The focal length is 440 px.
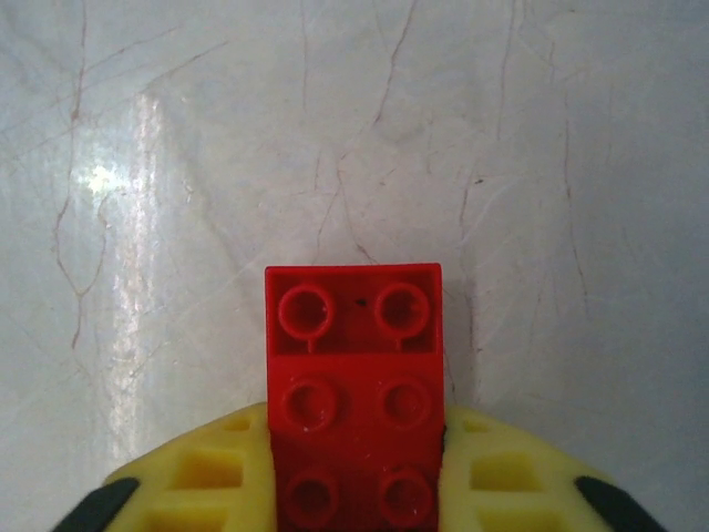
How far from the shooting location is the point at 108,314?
96mm

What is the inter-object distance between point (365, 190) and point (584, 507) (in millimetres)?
68

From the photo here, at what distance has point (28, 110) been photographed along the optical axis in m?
0.096

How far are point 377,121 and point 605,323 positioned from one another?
0.067 metres

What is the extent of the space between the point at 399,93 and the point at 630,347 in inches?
2.98

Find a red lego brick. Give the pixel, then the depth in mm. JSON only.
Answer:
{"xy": [355, 366], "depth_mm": 78}

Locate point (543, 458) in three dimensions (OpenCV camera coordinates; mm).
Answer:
(31, 31, 70)

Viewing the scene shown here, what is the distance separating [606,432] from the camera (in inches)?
3.75

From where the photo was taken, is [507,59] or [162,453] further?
[507,59]

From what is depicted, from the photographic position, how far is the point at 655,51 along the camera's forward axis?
9.5 centimetres

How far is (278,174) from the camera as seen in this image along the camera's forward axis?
0.314 feet

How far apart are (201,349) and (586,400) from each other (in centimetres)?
8.6

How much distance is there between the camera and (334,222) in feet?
0.314

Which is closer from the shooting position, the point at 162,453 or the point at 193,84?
the point at 162,453

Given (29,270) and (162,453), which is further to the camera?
(29,270)

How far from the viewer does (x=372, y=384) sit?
7.8cm

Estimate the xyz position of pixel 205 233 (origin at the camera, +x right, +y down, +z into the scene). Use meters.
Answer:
(-0.032, -0.008, 0.096)

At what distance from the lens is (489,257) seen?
0.095 meters
